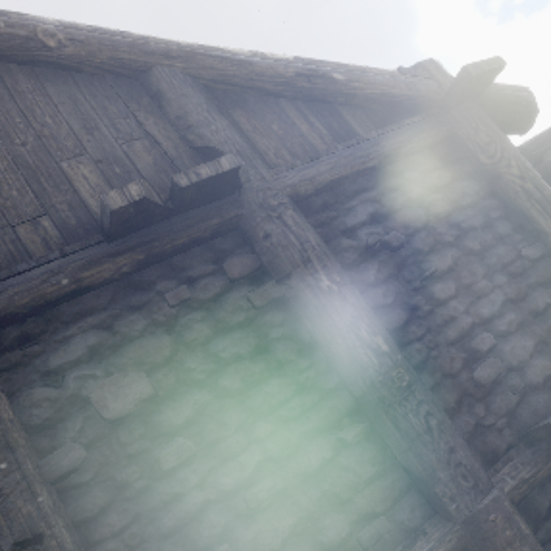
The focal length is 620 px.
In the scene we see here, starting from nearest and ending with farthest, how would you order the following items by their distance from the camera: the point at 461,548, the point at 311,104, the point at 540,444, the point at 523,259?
the point at 461,548, the point at 540,444, the point at 523,259, the point at 311,104

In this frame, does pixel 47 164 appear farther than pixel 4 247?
Yes

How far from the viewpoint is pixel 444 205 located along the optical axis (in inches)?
213

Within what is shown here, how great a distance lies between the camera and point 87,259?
178 inches

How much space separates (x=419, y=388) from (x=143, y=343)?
197 centimetres

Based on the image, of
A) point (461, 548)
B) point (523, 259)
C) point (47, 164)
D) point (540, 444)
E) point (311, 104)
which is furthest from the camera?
point (311, 104)

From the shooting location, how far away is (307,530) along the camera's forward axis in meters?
4.11

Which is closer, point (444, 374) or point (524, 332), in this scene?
point (444, 374)

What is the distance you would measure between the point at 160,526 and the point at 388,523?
1438mm

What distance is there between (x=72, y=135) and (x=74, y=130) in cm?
6

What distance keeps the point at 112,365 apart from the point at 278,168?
1994 millimetres

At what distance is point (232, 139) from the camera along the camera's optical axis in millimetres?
5171

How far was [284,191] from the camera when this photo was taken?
5.06 meters

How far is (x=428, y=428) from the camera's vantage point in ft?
14.2

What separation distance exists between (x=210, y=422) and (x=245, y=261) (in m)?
1.21

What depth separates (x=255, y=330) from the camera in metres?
4.66

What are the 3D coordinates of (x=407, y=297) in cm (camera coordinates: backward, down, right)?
(-494, 18, 109)

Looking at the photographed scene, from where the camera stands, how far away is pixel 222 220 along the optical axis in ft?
16.0

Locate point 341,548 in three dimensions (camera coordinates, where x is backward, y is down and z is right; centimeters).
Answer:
(-408, 176, 46)

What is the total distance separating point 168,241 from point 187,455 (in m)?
1.51

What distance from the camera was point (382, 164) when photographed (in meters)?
5.46

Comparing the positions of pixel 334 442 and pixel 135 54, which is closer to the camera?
pixel 334 442

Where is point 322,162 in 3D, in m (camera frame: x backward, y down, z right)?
(-5.27, -0.98, 0.43)
